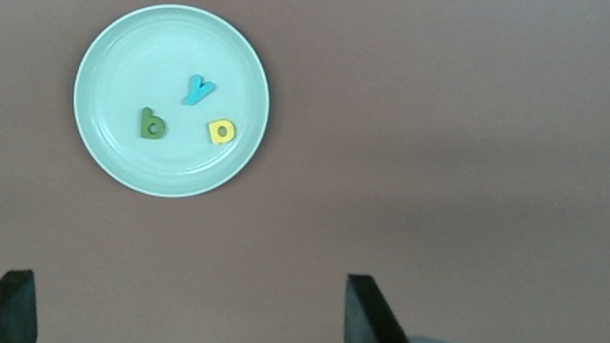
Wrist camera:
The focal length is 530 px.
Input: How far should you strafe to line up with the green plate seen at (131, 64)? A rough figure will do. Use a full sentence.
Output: The sideways correction needed to align the end effector with the green plate seen at (131, 64) is 9 centimeters to the left.
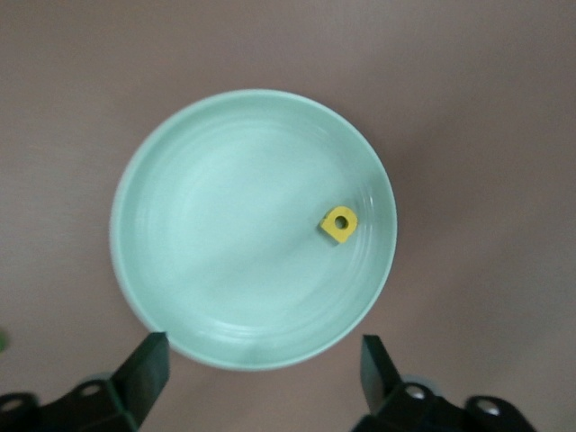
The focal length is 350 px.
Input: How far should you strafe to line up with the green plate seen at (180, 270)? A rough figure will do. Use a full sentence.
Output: The sideways correction needed to align the end effector with the green plate seen at (180, 270) is 7 centimeters to the left.
